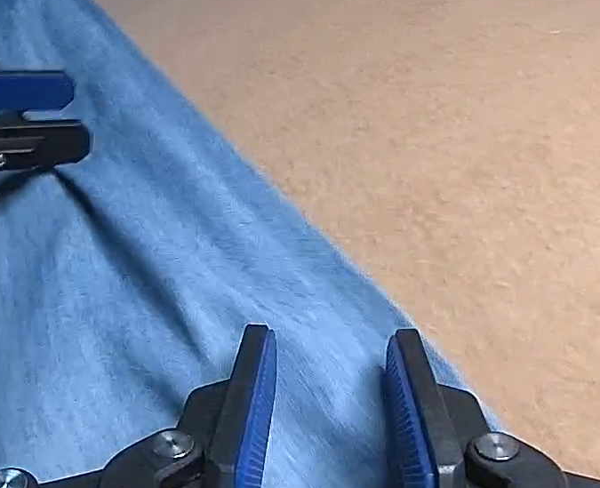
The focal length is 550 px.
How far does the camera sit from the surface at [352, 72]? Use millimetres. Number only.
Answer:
190
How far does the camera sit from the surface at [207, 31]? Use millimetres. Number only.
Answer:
228
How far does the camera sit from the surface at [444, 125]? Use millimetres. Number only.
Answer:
167
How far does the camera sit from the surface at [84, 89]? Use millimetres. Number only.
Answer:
220
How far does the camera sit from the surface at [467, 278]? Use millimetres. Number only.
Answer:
141
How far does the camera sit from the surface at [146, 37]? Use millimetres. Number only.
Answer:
241
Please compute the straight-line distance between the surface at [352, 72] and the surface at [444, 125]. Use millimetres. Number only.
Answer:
43
